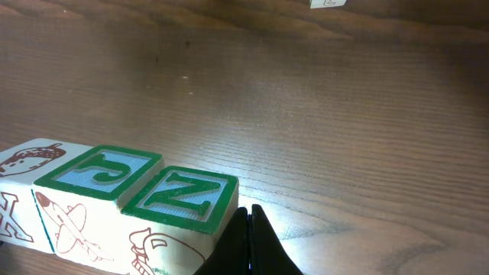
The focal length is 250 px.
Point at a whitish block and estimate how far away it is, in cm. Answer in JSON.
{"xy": [84, 192], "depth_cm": 8.4}
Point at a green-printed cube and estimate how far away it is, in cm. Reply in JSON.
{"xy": [180, 209], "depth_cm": 8.6}
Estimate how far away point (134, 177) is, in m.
0.094
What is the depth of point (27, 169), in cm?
9.4
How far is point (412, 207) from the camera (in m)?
0.230
